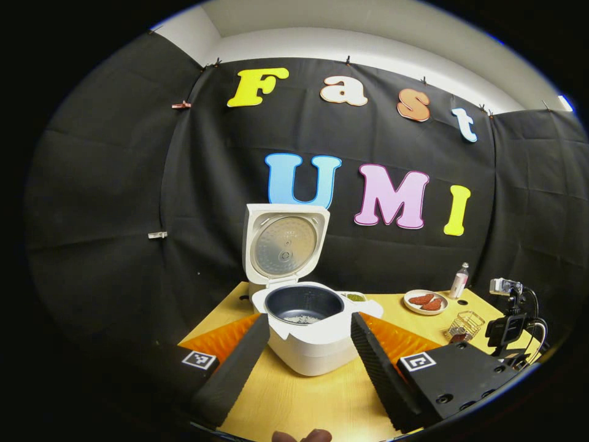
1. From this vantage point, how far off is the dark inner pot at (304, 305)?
approx. 53.4 cm
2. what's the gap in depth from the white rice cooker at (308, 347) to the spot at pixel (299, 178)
approx. 53.5 cm
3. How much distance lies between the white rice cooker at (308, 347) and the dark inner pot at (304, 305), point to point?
approx. 26.5 cm
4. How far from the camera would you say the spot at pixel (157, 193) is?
approx. 75.1 cm
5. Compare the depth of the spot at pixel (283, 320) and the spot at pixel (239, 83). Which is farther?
the spot at pixel (239, 83)
